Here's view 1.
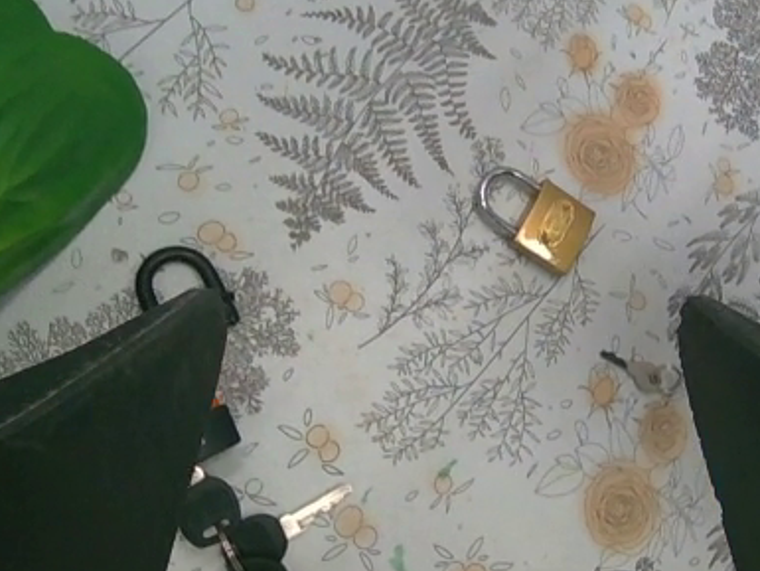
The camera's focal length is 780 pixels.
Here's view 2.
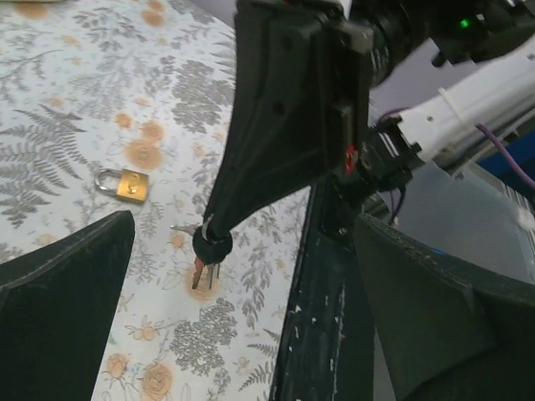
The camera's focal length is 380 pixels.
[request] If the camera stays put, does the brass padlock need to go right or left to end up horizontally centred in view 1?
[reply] left
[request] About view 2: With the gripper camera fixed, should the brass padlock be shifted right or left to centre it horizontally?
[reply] right
